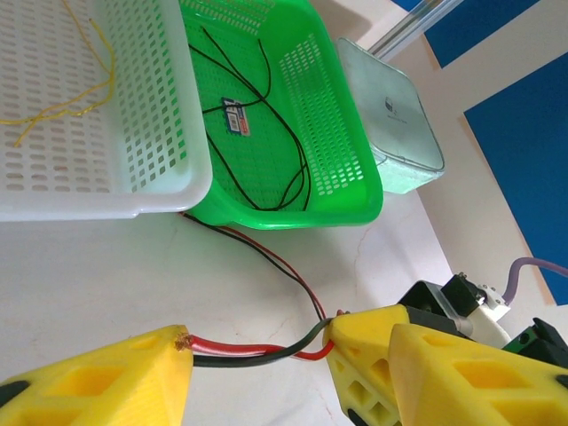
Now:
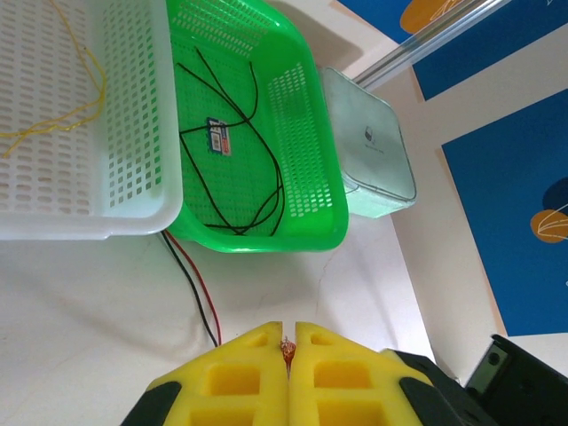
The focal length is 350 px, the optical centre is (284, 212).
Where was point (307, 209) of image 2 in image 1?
[336, 185]
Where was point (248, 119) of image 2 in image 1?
[264, 97]
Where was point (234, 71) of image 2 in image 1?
[244, 50]
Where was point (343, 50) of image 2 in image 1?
[351, 22]
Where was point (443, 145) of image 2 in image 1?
[465, 112]
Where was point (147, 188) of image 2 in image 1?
[171, 166]
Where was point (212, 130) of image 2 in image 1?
[228, 111]
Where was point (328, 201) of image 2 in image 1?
[359, 173]
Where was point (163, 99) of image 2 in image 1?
[179, 69]
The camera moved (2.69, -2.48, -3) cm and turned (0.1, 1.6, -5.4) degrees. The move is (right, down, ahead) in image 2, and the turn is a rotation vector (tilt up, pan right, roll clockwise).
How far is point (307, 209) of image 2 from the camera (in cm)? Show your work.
Match in image 1: (336, 185)
Lens distortion: small
Without the rotation = (336, 185) rotated by (-0.1, -1.6, 5.4) degrees = (328, 190)
Disparity in x = 328 - 307 = 21 px
Pixels from centre = 328 - 284 = 44 px
Depth = (focal length * move right - pixels from centre * move ahead) / disparity = (350 * 2.69 - 44 * (-3)) / 21 = (941.5 - (-132)) / 21 = 1073.5 / 21 = 51.1 cm
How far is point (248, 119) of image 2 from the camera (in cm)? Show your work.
Match in image 1: (264, 97)
Lens distortion: small
Without the rotation = (264, 97) rotated by (-0.1, -1.6, 5.4) degrees = (265, 96)
Disparity in y = 96 - 119 = -23 px
Pixels from centre = 96 - 212 = -116 px
Depth = (focal length * move down - pixels from centre * move ahead) / disparity = (350 * (-2.48) - (-116) * (-3)) / (-23) = (-868 - 348) / (-23) = -1216 / (-23) = 52.9 cm
